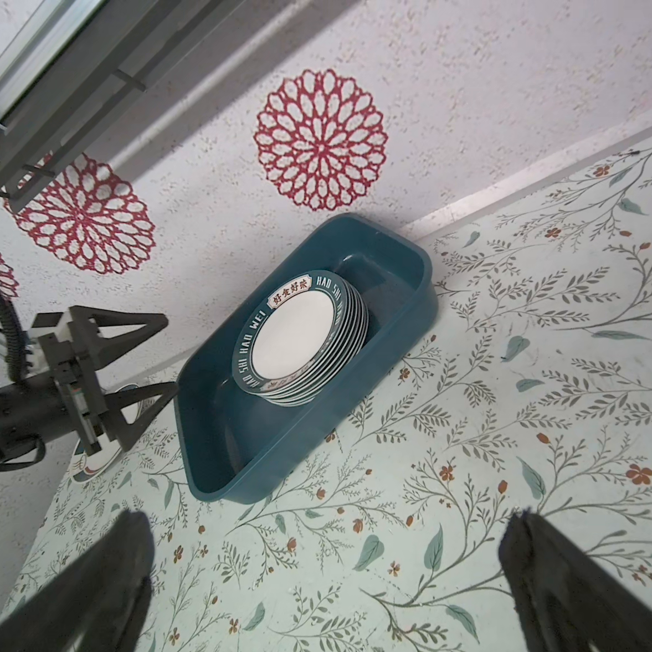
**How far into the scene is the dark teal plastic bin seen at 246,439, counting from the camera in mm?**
497

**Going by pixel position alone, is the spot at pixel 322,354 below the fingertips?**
no

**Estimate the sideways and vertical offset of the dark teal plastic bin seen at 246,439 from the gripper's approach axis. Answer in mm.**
left by 116, down by 266

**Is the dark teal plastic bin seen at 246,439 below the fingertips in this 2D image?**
no

